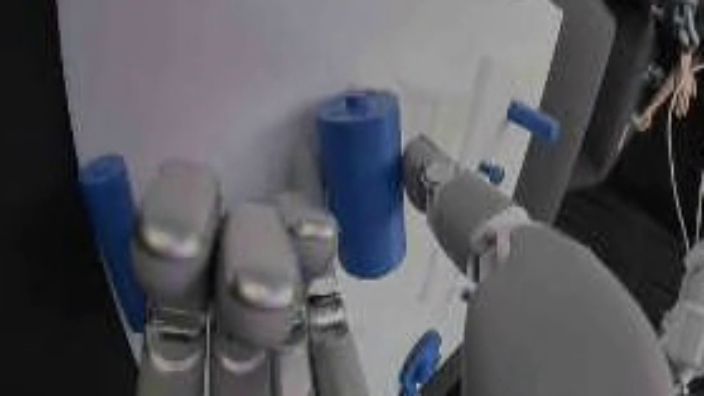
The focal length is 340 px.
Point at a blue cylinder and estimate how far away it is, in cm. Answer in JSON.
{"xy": [359, 129], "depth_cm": 12.2}
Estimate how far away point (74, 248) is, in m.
0.087
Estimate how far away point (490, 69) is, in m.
0.210
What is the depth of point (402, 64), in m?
0.156
